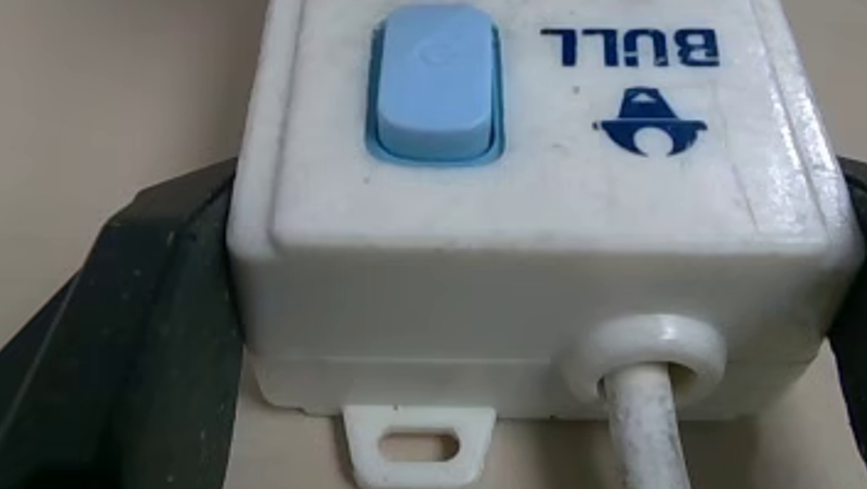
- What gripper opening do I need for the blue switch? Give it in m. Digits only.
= 0.011
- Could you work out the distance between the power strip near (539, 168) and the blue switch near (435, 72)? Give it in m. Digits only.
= 0.013
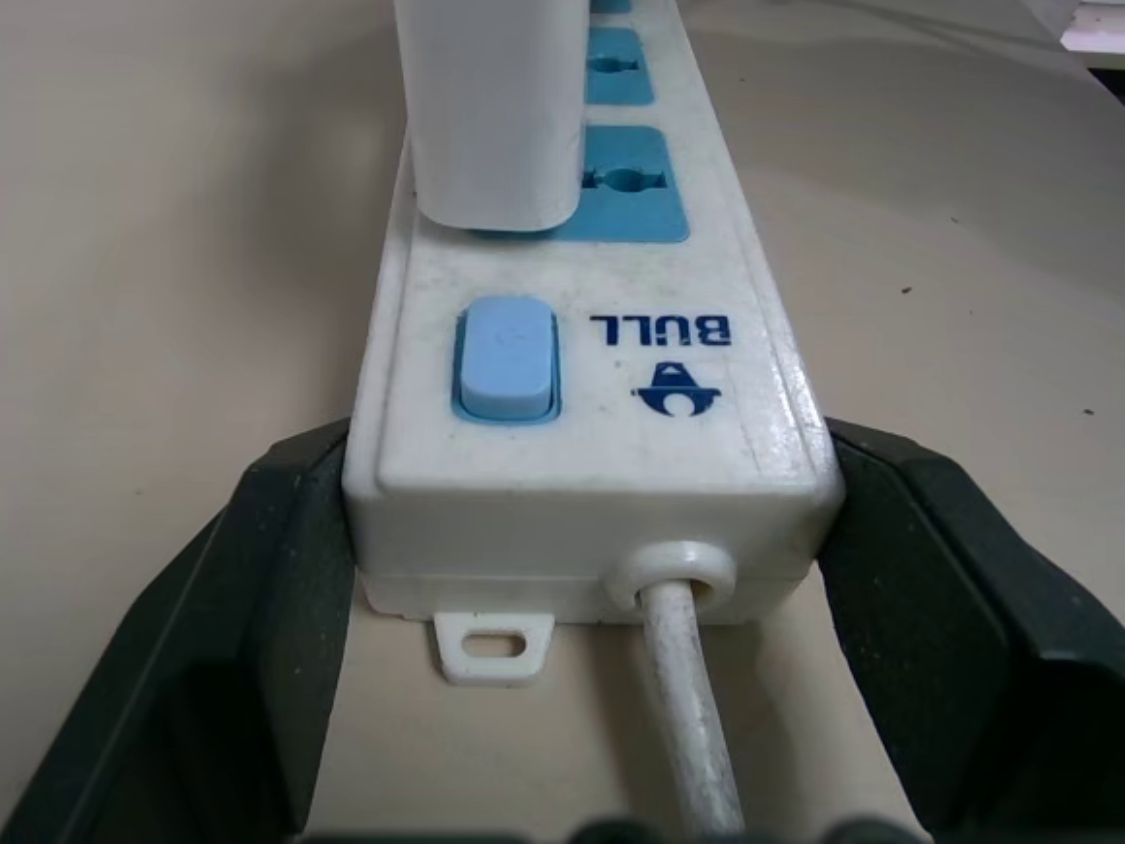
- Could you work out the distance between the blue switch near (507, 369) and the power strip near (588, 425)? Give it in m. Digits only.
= 0.012
